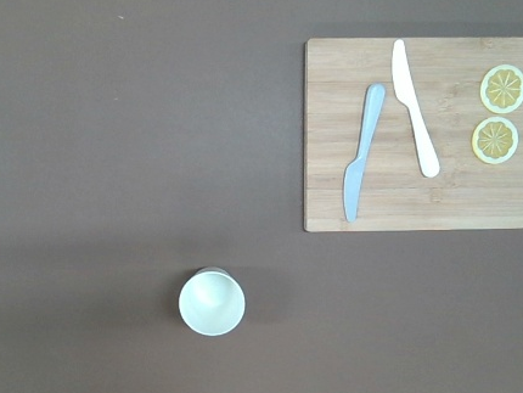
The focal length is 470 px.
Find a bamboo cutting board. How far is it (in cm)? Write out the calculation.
Position in the image: (472, 194)
Edges: (437, 38), (437, 229)
Apparent span = 229 - 38 = 191 px
Actual span ≈ 23.9 cm
Distance from the camera = focal length · actual span / apparent span = 470 · 23.9 / 191 = 58.8 cm
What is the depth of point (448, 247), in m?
0.63
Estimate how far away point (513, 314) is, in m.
0.64
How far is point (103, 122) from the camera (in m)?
0.59
